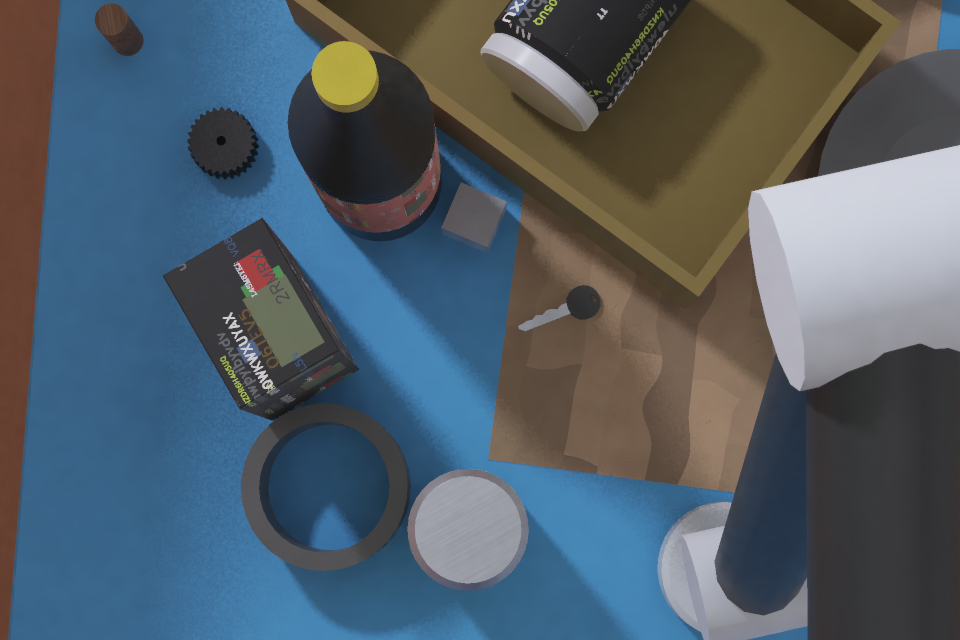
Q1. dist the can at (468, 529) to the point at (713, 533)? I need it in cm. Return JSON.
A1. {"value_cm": 13.3}

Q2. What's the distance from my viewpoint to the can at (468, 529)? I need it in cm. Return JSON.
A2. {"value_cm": 104.3}

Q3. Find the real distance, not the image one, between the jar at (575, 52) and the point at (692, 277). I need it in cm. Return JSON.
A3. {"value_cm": 14.5}

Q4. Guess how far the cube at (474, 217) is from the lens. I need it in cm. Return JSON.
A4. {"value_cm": 115.2}

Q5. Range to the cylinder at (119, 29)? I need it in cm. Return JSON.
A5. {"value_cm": 113.9}

